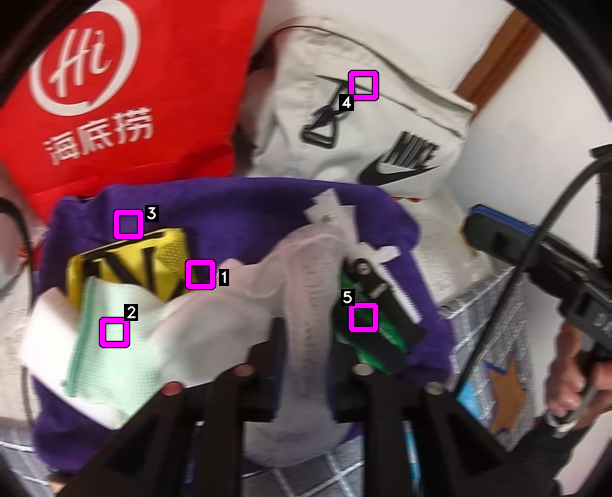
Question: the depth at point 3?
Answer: Approximately 153 mm

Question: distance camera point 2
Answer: Approximately 84 mm

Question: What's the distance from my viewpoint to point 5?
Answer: Approximately 187 mm

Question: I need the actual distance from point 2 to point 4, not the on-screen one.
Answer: Approximately 251 mm

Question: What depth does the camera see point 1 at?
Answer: Approximately 169 mm

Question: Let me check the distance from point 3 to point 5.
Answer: Approximately 211 mm

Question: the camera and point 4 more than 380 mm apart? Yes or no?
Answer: No

